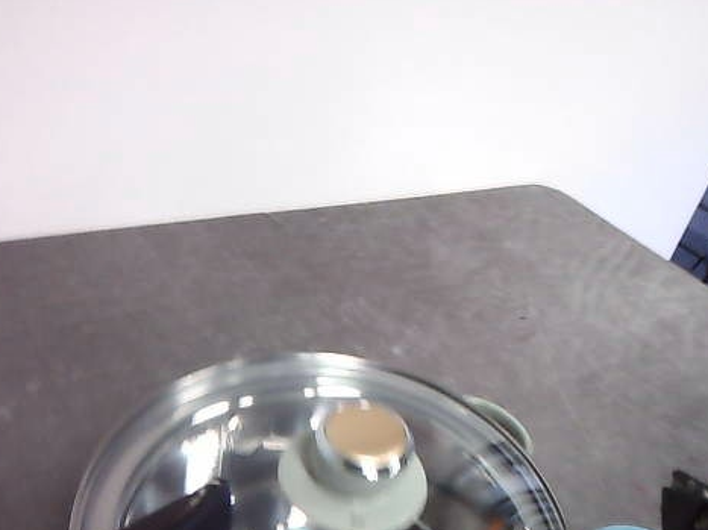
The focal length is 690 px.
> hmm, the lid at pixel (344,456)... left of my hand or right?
left
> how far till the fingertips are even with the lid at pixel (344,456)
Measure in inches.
6.0
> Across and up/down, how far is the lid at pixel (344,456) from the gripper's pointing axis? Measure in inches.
1.8 to the left, 2.9 down
